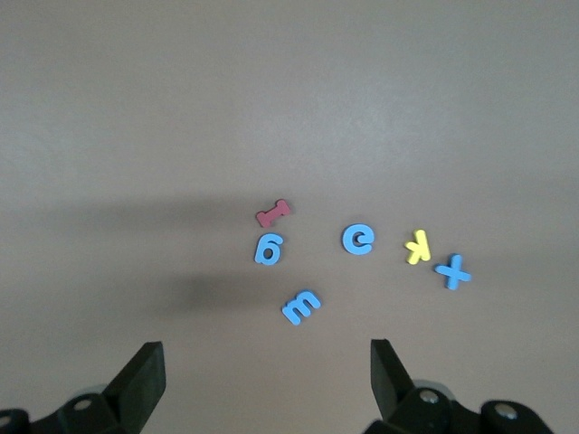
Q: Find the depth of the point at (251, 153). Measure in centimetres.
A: Maybe 34.5 centimetres.
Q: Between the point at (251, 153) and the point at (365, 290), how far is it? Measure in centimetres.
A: Estimated: 18.4 centimetres.
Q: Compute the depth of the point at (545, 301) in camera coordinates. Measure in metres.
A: The point at (545, 301) sits about 0.374 metres away.
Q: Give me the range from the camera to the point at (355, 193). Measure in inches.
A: 13.9 inches from the camera.
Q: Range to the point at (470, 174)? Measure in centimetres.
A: Looks like 35.2 centimetres.
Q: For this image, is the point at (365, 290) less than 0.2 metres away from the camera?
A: No.
